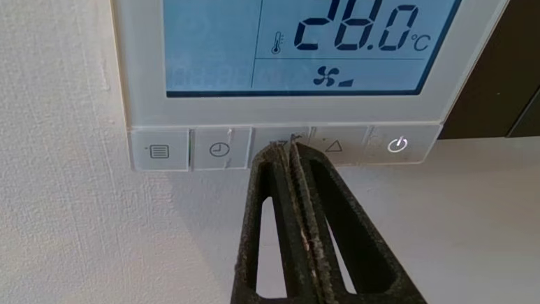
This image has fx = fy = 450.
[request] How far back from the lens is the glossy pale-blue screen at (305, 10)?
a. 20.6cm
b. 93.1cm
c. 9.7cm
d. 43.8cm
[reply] c
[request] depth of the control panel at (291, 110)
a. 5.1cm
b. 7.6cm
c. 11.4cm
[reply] c
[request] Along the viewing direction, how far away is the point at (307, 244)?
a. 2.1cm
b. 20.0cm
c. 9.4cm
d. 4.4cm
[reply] c
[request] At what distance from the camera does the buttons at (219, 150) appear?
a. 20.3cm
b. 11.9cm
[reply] b
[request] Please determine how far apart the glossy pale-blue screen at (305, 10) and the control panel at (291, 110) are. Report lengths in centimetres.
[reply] 2.6cm
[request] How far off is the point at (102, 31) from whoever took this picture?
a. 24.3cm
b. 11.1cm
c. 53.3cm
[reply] b
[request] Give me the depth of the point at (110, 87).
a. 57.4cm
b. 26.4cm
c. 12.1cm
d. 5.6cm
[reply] c
